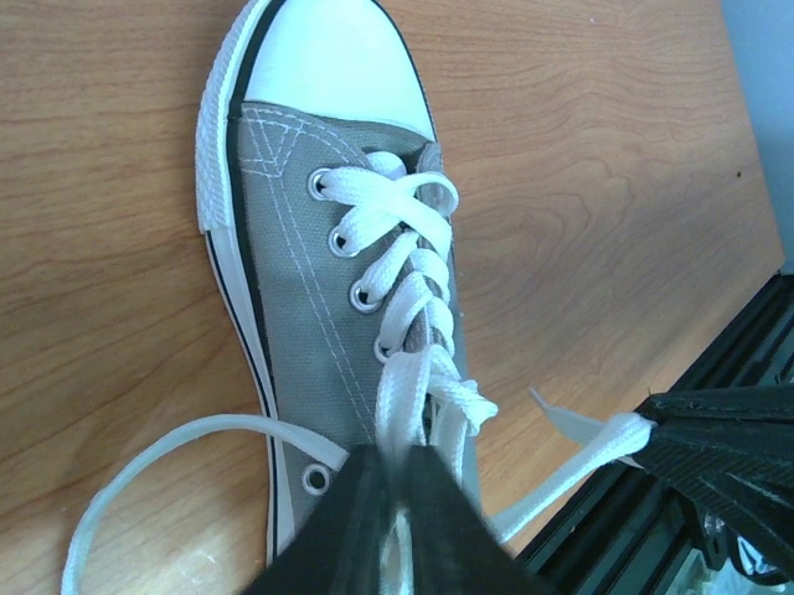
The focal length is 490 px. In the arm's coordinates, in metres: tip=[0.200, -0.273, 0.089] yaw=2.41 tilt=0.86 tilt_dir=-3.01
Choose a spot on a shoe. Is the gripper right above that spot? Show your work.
Shoe: pixel (326, 197)
Where the gripper would land: (312, 455)
Gap right in the picture ≈ 0.000 m
Gap up in the picture ≈ 0.067 m
Picture right, in the arm's axes = (cos(yaw), sin(yaw)) = (cos(2.41), sin(2.41)) = (-0.744, 0.668)
Picture up, in the arm's axes = (-sin(yaw), cos(yaw)) = (-0.668, -0.744)
Move = gap right × picture right + gap up × picture up = 0.000 × (-0.744, 0.668) + 0.067 × (-0.668, -0.744) = (-0.045, -0.050) m
Goal = tip + move = (0.200, -0.273) + (-0.045, -0.050) = (0.155, -0.323) m
Length of the move = √((-0.045)² + (-0.050)²) = 0.067 m
Lined up (within 0.02 m)? 0.067 ≥ 0.02, so no
